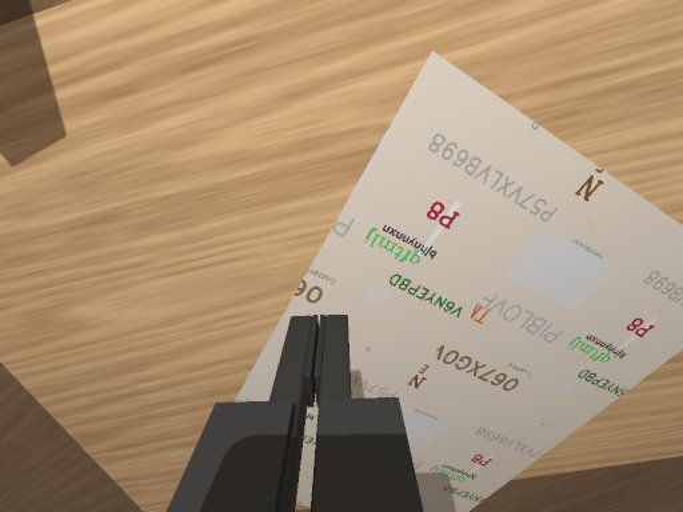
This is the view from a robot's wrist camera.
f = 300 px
[INFO] camera-to-spot at (647, 387) distance: 18.7 centimetres
[INFO] distance camera to the spot at (614, 254): 14.9 centimetres
[INFO] the spot at (460, 78) to the spot at (178, 372) straight line: 21.0 centimetres
[INFO] lens-to-spot at (460, 78) distance: 11.7 centimetres
[INFO] the spot at (382, 370) compared to the spot at (403, 216), nearer: the spot at (403, 216)
